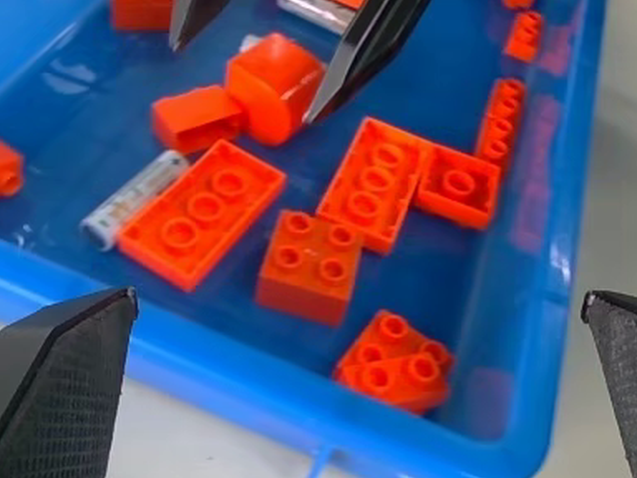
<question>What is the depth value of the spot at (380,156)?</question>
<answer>26.3cm</answer>
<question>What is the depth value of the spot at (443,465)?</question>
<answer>14.2cm</answer>
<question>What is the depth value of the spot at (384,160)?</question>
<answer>26.3cm</answer>
